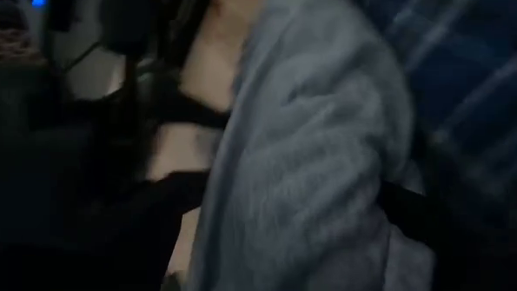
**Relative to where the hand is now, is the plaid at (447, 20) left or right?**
I'd say right.

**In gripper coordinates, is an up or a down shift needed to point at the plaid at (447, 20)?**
The gripper should go up.

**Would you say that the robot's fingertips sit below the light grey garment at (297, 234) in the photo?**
No.

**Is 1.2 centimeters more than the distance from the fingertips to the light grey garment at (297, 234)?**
no

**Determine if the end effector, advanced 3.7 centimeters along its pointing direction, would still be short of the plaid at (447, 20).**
yes

